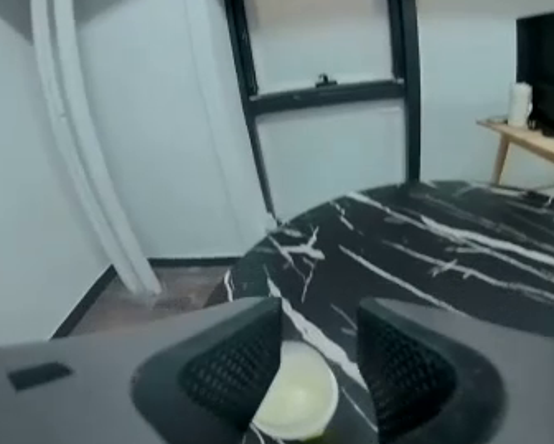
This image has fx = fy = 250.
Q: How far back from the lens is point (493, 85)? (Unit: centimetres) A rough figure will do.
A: 96
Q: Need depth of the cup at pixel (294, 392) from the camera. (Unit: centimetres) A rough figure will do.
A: 19
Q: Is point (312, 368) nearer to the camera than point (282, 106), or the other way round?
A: point (312, 368)
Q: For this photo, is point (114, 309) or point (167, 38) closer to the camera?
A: point (167, 38)
